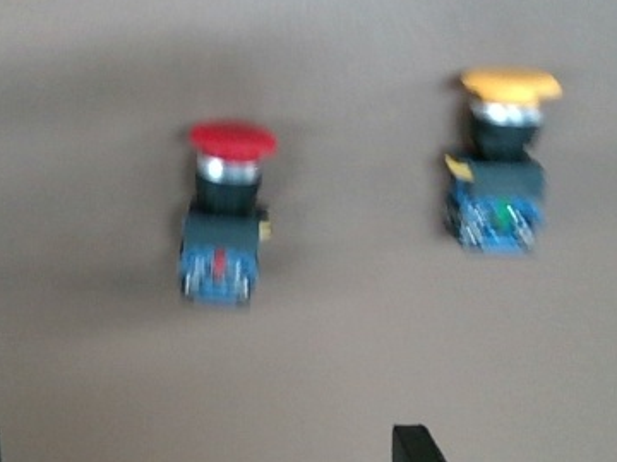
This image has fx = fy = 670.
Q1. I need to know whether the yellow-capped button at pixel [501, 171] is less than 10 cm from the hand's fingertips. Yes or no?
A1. no

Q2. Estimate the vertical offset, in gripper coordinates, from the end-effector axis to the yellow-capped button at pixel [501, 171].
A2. 5.7 cm up

